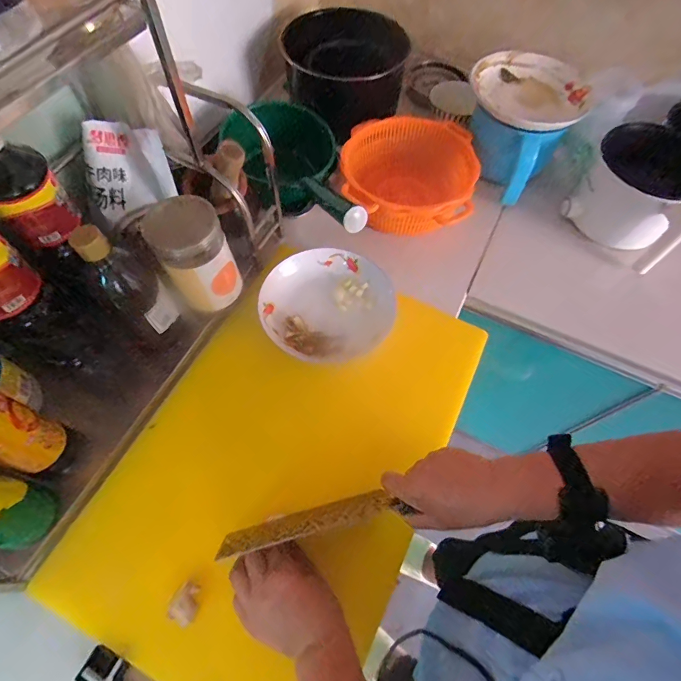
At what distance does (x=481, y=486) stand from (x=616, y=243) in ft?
1.796

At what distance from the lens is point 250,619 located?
15.72 inches

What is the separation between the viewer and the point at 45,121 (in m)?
0.506

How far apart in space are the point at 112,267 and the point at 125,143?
0.199m

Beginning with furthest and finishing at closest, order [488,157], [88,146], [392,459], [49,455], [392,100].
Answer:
1. [392,100]
2. [488,157]
3. [392,459]
4. [88,146]
5. [49,455]

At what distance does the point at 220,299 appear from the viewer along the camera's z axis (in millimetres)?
531

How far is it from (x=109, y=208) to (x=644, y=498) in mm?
676

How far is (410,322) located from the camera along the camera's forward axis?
62.0 centimetres

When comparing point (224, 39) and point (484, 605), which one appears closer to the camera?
point (484, 605)

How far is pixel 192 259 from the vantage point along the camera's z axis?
1.608 ft

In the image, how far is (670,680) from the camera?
195 mm

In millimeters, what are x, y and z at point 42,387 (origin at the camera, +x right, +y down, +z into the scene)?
(-384, 61, 530)

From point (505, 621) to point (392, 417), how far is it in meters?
0.321

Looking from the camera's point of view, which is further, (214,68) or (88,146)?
(214,68)

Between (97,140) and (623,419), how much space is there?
1041mm

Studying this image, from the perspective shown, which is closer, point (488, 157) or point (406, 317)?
point (406, 317)

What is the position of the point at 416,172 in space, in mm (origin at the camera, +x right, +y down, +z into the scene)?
(140, -310, 756)

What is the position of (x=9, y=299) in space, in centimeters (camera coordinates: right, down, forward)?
(-33.5, -4.2, 41.6)

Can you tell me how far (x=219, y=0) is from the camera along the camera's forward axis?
71.8cm

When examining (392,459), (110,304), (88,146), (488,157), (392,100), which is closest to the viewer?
(88,146)

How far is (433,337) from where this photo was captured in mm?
621

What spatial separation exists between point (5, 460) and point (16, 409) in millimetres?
53

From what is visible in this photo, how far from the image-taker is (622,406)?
0.844m
